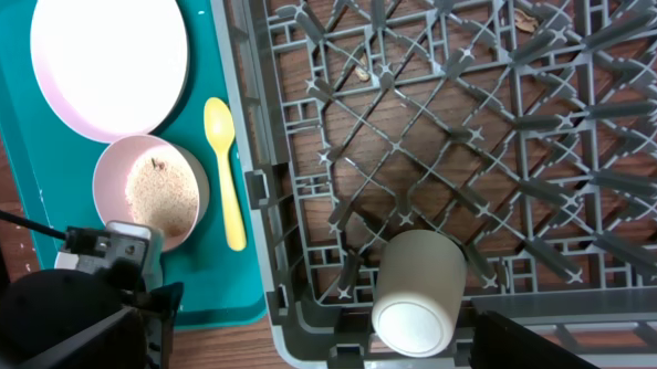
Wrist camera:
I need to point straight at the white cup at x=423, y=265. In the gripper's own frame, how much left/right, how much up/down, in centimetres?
8.6 centimetres to the right and 8.7 centimetres down

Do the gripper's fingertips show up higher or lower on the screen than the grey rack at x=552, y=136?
lower

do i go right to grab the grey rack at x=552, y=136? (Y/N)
Y

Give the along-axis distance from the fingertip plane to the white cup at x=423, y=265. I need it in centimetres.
~15.2 centimetres

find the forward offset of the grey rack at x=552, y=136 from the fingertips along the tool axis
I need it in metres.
~0.222 metres

